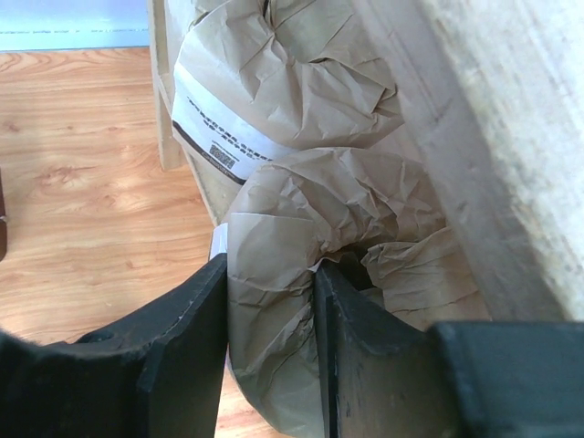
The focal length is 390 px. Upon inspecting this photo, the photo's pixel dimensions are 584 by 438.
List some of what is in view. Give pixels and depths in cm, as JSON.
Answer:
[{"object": "tan-wrapped roll", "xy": [307, 228], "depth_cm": 12.3}]

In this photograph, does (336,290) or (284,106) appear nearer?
(336,290)

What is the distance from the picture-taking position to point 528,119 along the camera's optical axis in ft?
0.16

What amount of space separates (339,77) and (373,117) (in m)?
0.02

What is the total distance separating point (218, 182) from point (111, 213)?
24.3 centimetres

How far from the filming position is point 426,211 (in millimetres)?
135

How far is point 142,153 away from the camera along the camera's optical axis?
17.84 inches

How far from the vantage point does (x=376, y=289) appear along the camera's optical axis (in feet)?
0.45

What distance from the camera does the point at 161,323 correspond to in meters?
0.08

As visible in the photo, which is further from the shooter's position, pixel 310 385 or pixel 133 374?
pixel 310 385

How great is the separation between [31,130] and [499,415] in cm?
50.9

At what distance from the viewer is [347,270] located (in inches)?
5.36

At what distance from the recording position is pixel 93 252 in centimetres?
41.9

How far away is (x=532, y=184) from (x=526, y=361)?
0.03m

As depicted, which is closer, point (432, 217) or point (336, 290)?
point (336, 290)

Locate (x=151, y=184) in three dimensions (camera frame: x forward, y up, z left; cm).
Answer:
(44.9, 4.0, 16.3)

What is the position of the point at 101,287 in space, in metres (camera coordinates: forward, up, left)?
(0.415, -0.074, 0.203)

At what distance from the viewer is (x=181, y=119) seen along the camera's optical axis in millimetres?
197
